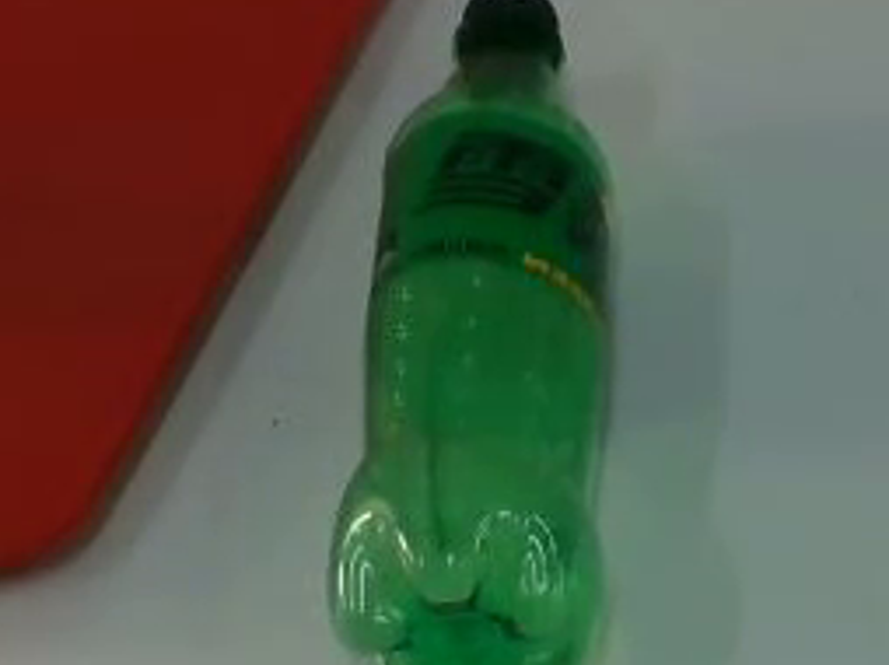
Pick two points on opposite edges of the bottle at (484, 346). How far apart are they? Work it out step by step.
Real size: about 5.7 cm
Opposite edges: (369, 343), (607, 350)
Size in pixels = sqrt((607 - 369)^2 + (350 - 343)^2) = 238 px
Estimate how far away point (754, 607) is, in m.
0.512
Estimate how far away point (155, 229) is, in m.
0.616
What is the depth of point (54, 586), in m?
0.533
